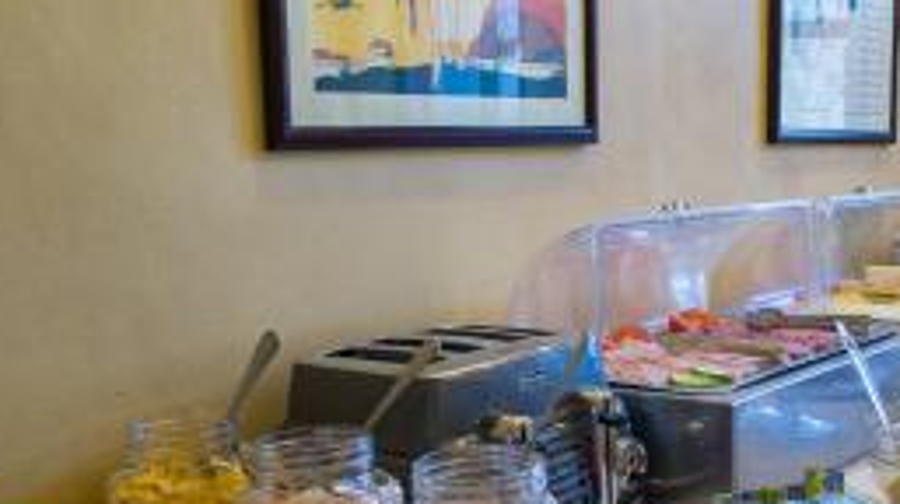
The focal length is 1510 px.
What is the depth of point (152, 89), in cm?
130.7
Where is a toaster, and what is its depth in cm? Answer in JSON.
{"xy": [439, 390], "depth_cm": 131.6}
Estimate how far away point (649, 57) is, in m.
1.962
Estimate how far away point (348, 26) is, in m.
1.477
